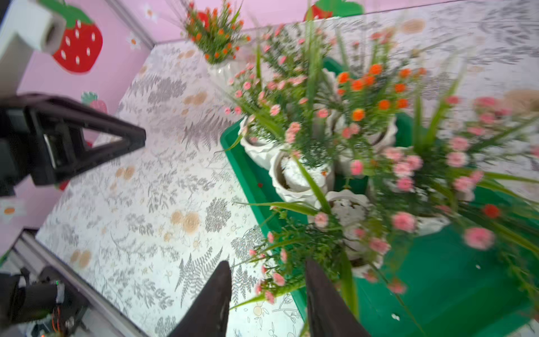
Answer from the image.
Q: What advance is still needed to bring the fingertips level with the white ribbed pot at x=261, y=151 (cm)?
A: 20.4 cm.
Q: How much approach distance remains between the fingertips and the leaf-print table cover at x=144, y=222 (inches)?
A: 10.2 in.
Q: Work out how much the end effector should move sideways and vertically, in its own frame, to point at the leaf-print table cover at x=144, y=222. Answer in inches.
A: 10.8 in left, then 8.1 in down.
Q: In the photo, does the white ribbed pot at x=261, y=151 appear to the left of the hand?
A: Yes.
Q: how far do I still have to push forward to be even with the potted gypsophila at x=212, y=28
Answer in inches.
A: 14.1 in.
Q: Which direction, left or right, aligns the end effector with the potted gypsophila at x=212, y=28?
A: Left.
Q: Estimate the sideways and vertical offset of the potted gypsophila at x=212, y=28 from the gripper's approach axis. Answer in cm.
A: 10.5 cm left, then 14.4 cm up.
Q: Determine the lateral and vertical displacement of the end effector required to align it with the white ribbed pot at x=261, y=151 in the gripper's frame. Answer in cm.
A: 1.0 cm left, then 2.3 cm down.
